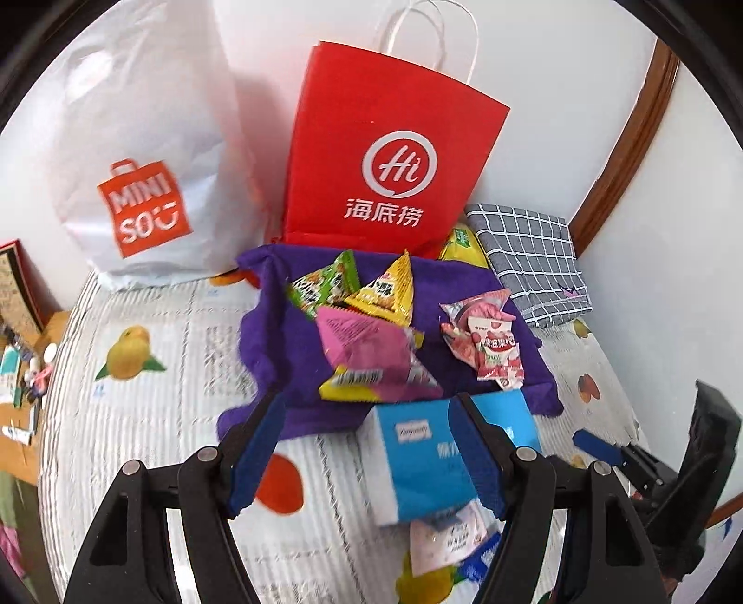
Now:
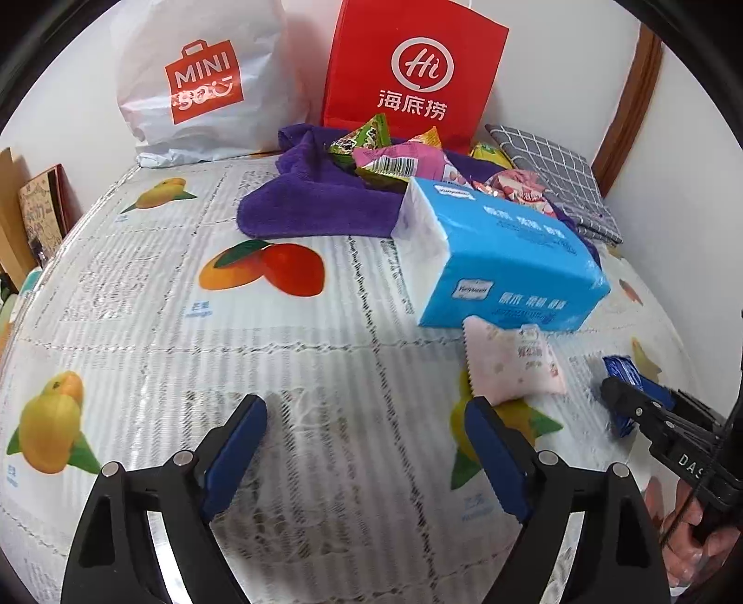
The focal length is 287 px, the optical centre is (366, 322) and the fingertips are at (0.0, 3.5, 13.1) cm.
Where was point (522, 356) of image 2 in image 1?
[450, 545]
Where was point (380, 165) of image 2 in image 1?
[345, 379]
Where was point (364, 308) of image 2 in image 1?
[336, 516]
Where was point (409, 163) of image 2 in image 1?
[374, 375]
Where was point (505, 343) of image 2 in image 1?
[438, 540]
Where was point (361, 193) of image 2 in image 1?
[327, 412]
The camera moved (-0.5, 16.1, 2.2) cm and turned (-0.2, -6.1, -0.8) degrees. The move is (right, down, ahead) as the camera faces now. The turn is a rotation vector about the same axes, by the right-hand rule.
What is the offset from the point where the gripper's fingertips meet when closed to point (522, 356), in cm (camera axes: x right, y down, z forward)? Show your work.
In image 1: (450, 545)
Lens distortion: too large to triangulate
Depth by eye ≈ 14.3 cm
Right of the camera ≈ 8.8 cm
Down from the camera ≈ 1.9 cm
Offset = (right, down, depth) − fingertips = (8.8, 1.9, 14.3) − (0.0, 3.5, 13.1) = (8.8, -1.6, 1.2) cm
Between the fingers? no
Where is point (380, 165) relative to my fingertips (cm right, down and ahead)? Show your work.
In image 1: (345, 379)
Lens distortion: too large to triangulate
Depth by eye ≈ 19.0 cm
Right of the camera ≈ 1.0 cm
Down from the camera ≈ -11.8 cm
Offset = (right, down, depth) − fingertips = (1.0, -11.8, 19.0) − (0.0, 3.5, 13.1) = (1.0, -15.3, 5.9) cm
Between the fingers? no
